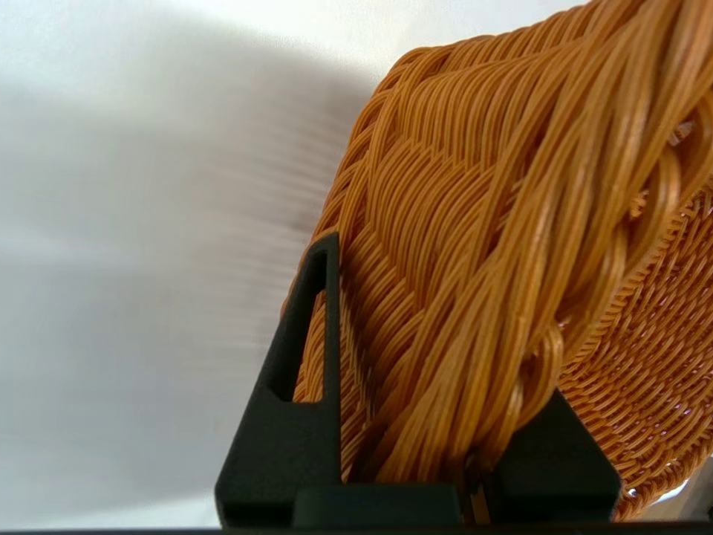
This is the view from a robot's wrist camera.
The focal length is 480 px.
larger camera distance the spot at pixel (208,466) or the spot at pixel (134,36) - the spot at pixel (208,466)
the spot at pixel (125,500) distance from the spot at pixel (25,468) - 4 centimeters
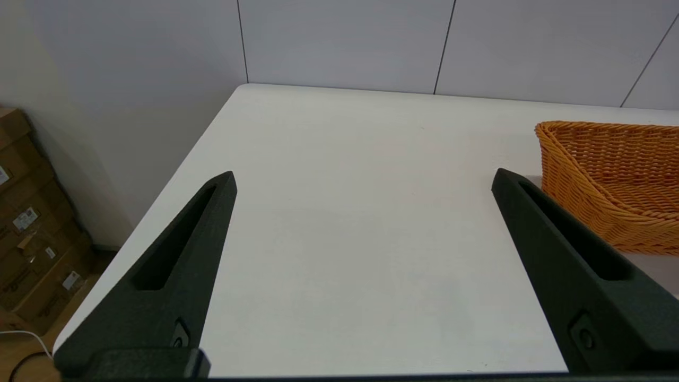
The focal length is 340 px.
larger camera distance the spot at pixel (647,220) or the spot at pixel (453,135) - the spot at pixel (453,135)
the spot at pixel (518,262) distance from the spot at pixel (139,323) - 39 centimeters
